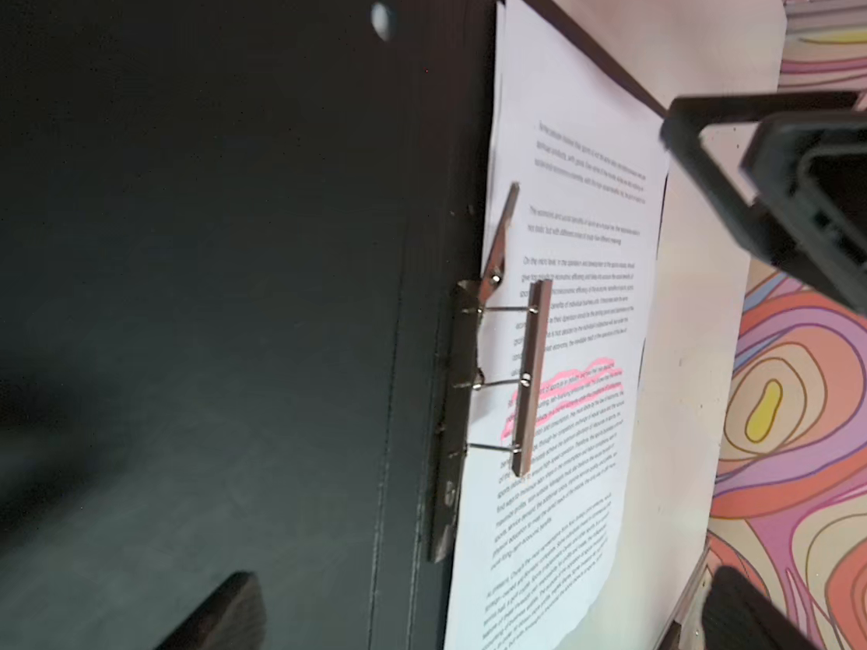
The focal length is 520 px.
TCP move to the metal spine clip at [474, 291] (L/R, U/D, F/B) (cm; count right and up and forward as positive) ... +0, +1, +11
